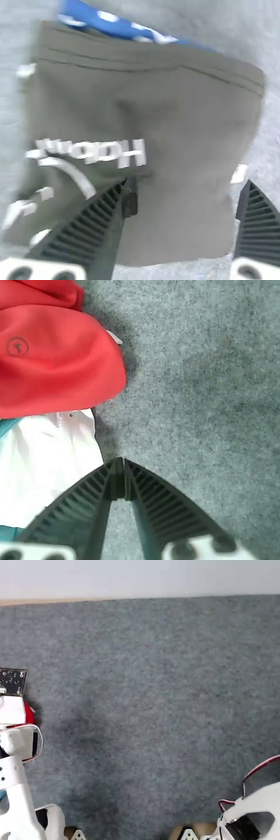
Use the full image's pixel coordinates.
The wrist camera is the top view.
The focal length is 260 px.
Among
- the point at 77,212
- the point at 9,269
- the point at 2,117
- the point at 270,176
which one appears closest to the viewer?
the point at 9,269

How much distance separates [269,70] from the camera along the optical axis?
0.735ft

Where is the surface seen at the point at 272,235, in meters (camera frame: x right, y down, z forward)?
(0.046, 0.033, 0.088)

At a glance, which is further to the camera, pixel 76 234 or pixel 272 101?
pixel 272 101

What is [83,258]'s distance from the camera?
8.4 cm

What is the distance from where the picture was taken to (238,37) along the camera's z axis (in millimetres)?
216

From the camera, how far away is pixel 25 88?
206mm

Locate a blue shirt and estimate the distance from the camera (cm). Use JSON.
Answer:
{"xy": [128, 26], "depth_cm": 18.2}

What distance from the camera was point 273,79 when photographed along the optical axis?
0.739 ft

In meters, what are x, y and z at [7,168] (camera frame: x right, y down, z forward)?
(-0.104, 0.023, 0.215)

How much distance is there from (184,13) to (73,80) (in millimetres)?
104

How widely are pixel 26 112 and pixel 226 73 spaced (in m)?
0.152

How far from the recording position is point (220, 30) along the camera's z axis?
0.214 m

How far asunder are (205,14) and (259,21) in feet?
0.159

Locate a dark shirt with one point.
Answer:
[139, 116]

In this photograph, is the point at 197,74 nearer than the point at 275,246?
No

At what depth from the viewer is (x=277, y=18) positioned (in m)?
0.217

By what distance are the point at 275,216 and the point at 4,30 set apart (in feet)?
0.696

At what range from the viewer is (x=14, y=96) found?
20.7 cm
